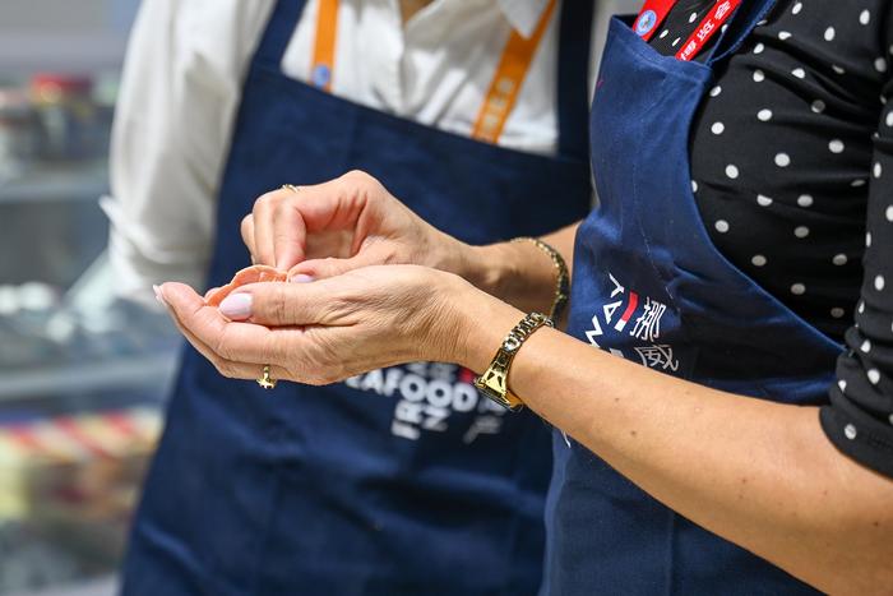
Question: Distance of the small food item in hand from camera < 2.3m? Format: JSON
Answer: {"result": true}

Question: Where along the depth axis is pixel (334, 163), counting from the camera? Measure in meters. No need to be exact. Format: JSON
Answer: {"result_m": 1.3}

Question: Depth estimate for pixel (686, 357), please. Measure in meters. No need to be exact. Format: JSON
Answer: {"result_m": 0.9}

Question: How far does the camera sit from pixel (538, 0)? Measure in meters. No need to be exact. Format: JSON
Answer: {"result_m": 1.3}

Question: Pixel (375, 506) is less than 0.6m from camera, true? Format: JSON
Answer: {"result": false}

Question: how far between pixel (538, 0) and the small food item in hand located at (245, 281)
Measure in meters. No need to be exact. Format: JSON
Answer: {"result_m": 0.4}

